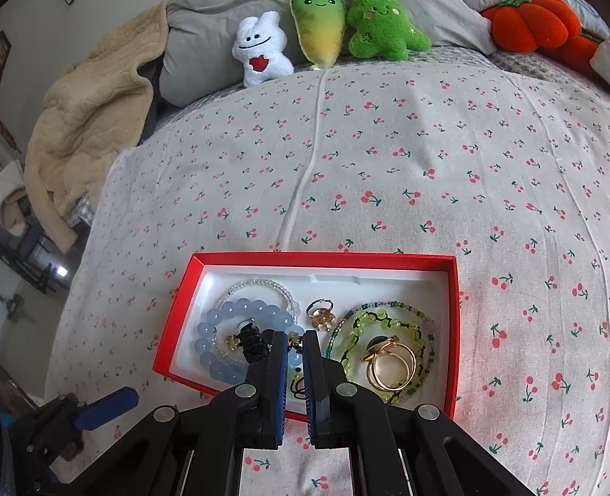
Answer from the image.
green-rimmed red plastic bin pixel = Not found
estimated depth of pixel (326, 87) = 32.4 centimeters
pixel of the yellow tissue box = Can't see any yellow tissue box
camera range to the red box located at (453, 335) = 11.0 centimeters
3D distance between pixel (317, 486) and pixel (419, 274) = 14.8 centimeters
